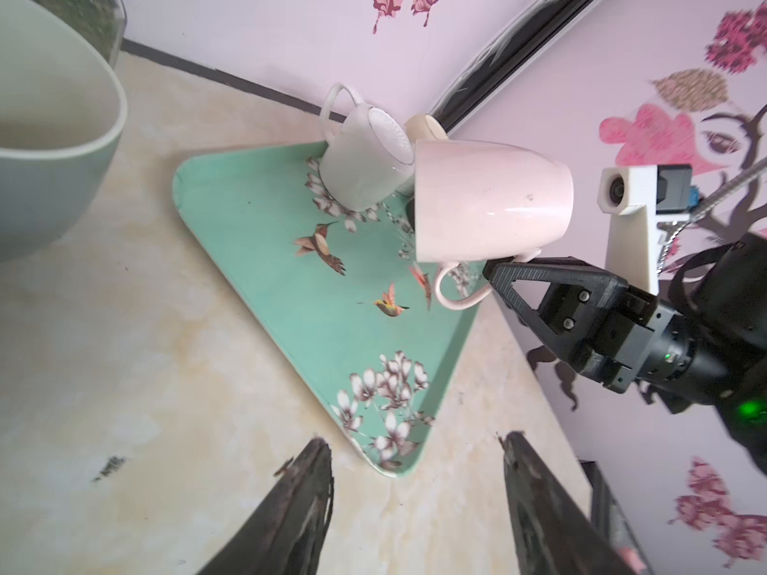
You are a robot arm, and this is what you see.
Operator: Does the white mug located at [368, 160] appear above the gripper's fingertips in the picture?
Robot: Yes.
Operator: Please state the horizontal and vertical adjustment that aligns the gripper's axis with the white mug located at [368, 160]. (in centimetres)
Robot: Move 4.3cm left and 3.5cm up.
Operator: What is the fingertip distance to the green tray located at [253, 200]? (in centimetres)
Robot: 27.6cm away.
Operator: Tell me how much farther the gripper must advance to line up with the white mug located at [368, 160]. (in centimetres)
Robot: Roughly 29.5cm ahead of the tips.
